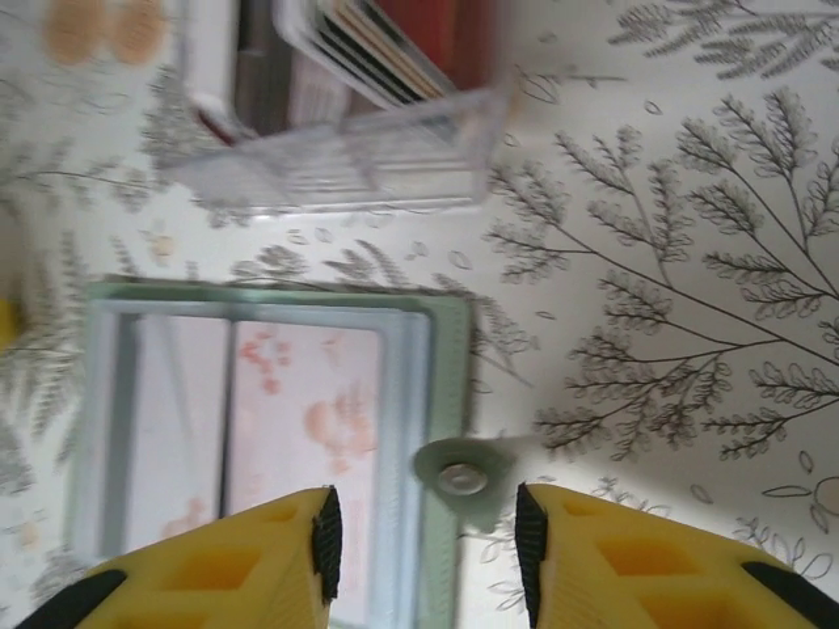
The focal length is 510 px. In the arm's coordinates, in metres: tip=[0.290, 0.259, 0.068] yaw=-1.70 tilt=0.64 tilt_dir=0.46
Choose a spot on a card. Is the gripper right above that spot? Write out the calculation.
Card: pixel (304, 419)
Where the gripper would land: (502, 454)
Gap right in the picture ≈ -0.060 m
Gap up in the picture ≈ 0.008 m
Picture right, in the arm's axes = (cos(yaw), sin(yaw)) = (cos(-1.70), sin(-1.70)) = (-0.129, -0.992)
Picture up, in the arm's axes = (-sin(yaw), cos(yaw)) = (0.992, -0.129)
Move = gap right × picture right + gap up × picture up = -0.060 × (-0.129, -0.992) + 0.008 × (0.992, -0.129) = (0.016, 0.058) m
Target = tip + move = (0.290, 0.259) + (0.016, 0.058) = (0.306, 0.317) m
Distance to move = √(0.016² + 0.058²) = 0.060 m
Lined up (within 0.02 m)? 0.060 ≥ 0.02, so no
